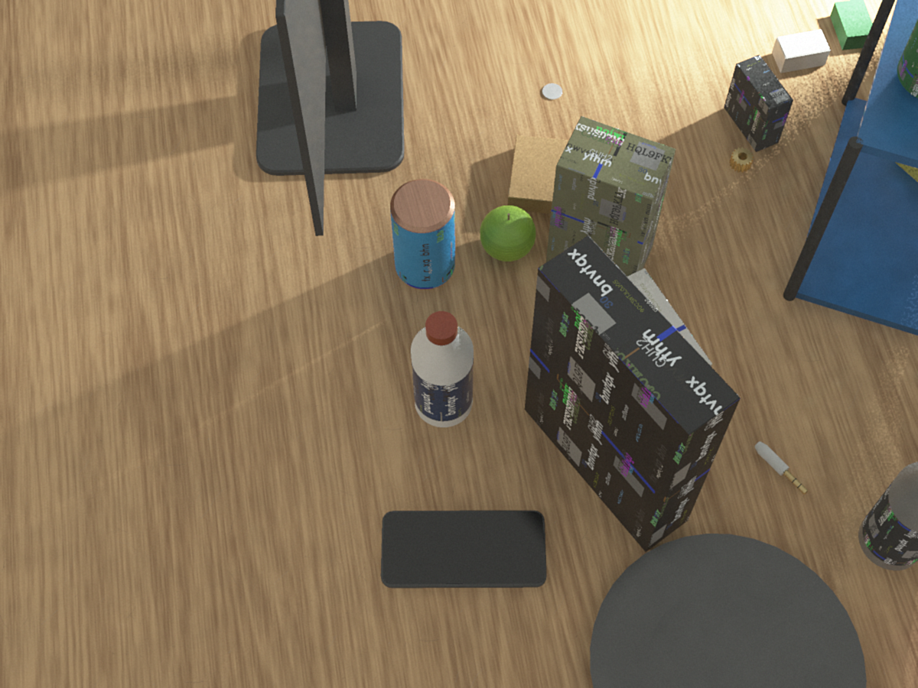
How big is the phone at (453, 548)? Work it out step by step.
Actual size ≈ 15.9 cm
Edges: (382, 548), (545, 548)
Size in pixels = 545 - 382 = 163 px
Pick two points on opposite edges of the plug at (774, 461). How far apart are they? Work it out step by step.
Actual size ≈ 6.8 cm
Edges: (756, 443), (806, 492)
Size in pixels = sqrt((806 - 756)^2 + (492 - 443)^2) = 70 px
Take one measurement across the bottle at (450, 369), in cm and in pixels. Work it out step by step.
Actual size ≈ 5.8 cm
Edges: (412, 369), (473, 369)
Size in pixels = 473 - 412 = 61 px
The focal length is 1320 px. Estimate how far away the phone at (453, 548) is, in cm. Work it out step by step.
Depth = focal length * actual size / size in pixels = 1320 * 15.9 / 163 = 128.8 cm
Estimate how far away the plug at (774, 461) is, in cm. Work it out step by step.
Depth = focal length * actual size / size in pixels = 1320 * 6.8 / 70 = 128.2 cm
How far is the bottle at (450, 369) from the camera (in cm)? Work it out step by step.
Depth = focal length * actual size / size in pixels = 1320 * 5.8 / 61 = 125.5 cm
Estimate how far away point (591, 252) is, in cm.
112.8
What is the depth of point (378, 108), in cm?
154.5
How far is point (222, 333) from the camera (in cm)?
141.7
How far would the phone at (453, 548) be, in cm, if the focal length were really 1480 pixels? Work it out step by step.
Depth = focal length * actual size / size in pixels = 1480 * 15.9 / 163 = 144.4 cm
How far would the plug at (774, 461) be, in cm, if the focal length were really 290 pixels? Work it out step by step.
Depth = focal length * actual size / size in pixels = 290 * 6.8 / 70 = 28.2 cm
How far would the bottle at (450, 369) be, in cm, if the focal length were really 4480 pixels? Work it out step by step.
Depth = focal length * actual size / size in pixels = 4480 * 5.8 / 61 = 426.0 cm
